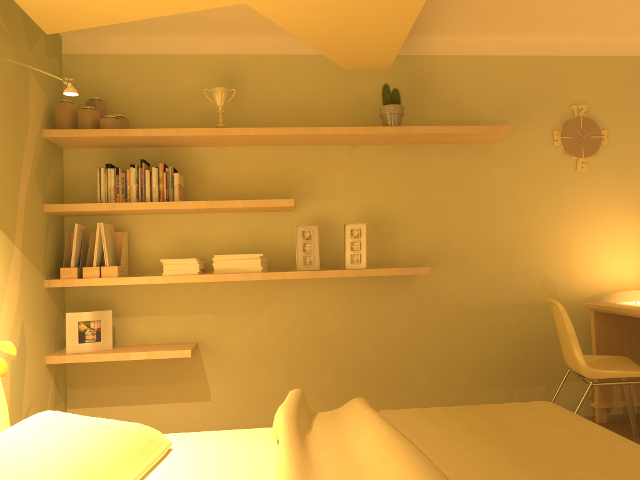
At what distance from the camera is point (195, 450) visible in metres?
1.92

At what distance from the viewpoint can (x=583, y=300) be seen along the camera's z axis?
351cm

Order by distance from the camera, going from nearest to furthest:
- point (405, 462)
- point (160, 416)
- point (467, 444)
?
point (405, 462)
point (467, 444)
point (160, 416)

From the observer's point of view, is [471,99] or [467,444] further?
[471,99]

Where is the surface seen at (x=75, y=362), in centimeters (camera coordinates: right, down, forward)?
(-141, 71, 320)

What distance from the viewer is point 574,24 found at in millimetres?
3327

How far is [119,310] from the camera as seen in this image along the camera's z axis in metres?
3.24

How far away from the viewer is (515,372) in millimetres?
3448

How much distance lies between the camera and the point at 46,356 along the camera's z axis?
114 inches

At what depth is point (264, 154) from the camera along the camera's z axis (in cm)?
336

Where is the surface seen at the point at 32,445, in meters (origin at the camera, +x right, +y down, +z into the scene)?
(-0.77, 0.55, 1.49)

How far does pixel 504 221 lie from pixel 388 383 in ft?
4.07

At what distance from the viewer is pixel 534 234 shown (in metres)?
3.50

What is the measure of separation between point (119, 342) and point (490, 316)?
2245 millimetres

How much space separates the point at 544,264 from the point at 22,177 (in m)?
3.00

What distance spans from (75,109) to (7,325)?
1.24 metres

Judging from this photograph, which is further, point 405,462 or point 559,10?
point 559,10

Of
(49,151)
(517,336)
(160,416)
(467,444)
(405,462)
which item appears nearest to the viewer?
(405,462)

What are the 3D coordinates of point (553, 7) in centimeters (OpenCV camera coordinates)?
(130, -130, 309)

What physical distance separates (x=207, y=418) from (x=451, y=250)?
1782mm

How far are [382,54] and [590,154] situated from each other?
60.8 inches

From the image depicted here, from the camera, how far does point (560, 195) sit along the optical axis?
3.53 meters
